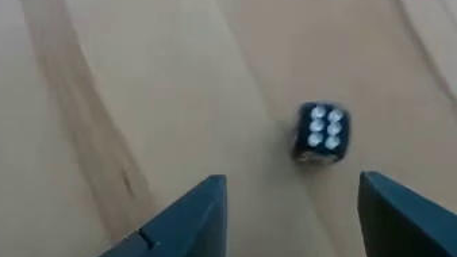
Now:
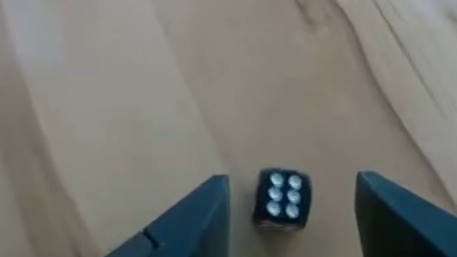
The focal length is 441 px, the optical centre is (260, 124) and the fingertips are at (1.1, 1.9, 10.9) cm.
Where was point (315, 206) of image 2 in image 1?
[353, 142]
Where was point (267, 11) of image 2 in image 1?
out of view
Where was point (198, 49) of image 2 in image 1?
out of view
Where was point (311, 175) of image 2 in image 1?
[350, 111]
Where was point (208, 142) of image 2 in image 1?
[250, 81]
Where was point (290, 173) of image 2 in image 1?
[331, 107]
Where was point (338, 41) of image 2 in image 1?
out of view
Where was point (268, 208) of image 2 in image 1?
[309, 140]
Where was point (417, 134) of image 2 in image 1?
[450, 78]
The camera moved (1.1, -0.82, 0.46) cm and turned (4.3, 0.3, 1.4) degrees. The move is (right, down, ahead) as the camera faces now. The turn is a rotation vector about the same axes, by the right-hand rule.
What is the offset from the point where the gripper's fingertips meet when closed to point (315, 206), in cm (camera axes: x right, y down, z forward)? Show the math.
In image 1: (353, 142)
Lens distortion: small
With the camera's turn undone = (353, 142) rotated by (-4.3, -0.3, -1.4) degrees = (352, 173)
Shift in x = 352 - 315 = 37 px
Pixels from centre = 352 - 260 = 92 px
Depth = (focal length × move right - pixels from centre × move ahead) / shift = (441 × 1.1 - 92 × 0.46) / 37 = (485.1 - 42.32) / 37 = 442.78 / 37 = 12.0 cm
Right of the camera = (x - centre x) × depth / focal length = (315 - 260) × 12.0 / 441 = 1.5 cm
Down from the camera = (y - centre y) × depth / focal length = (206 - 124) × 12.0 / 441 = 2.2 cm
From the fingertips = (right, down, depth) - fingertips = (1.5, 2.2, 12.0) - (1.1, 1.9, 10.9) = (0.4, 0.3, 1.1) cm
Would closing now pinch that exact spot? maybe
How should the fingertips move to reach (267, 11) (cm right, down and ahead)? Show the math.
In image 1: out of view, so can't triangulate
Depth ≈ 14.5 cm
Right of the camera = (x - centre x) × depth / focal length = (267 - 260) × 14.5 / 441 = 0.2 cm
Down from the camera = (y - centre y) × depth / focal length = (11 - 124) × 14.5 / 441 = -3.7 cm
From the fingertips = (right, down, depth) - fingertips = (0.2, -3.7, 14.5) - (1.1, 1.9, 10.9) = (-0.9, -5.6, 3.6) cm
Would closing now pinch that exact spot? no
